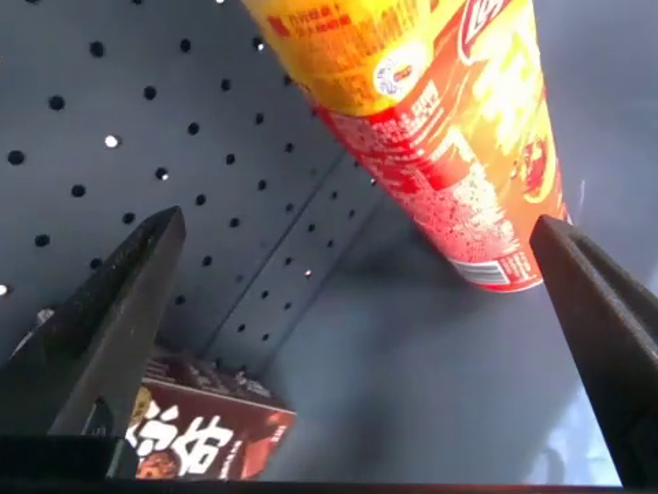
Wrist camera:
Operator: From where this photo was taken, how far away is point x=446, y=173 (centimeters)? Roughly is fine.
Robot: 15 cm
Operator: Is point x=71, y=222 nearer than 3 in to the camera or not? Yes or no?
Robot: No
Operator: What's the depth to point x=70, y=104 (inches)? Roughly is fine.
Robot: 6 in
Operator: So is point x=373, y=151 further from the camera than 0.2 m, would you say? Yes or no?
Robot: No
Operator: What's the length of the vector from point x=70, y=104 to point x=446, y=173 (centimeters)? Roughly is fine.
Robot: 14 cm
